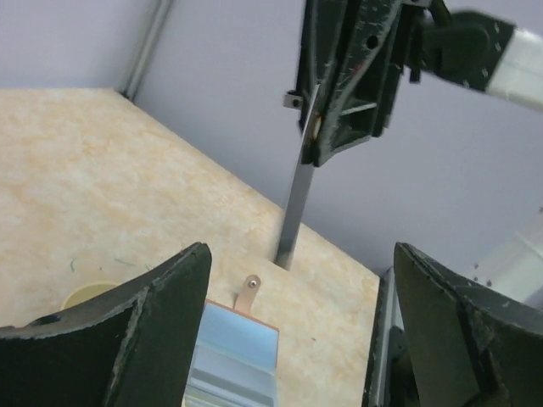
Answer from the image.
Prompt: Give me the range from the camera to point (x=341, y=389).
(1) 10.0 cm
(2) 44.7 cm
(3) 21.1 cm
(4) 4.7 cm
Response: (2)

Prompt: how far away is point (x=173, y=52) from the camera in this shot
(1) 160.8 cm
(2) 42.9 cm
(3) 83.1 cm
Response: (3)

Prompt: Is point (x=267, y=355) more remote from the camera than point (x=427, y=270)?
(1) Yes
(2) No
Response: (1)

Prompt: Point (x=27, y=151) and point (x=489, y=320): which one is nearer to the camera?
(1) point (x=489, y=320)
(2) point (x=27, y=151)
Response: (1)

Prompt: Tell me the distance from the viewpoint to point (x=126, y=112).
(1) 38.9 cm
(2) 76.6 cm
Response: (2)

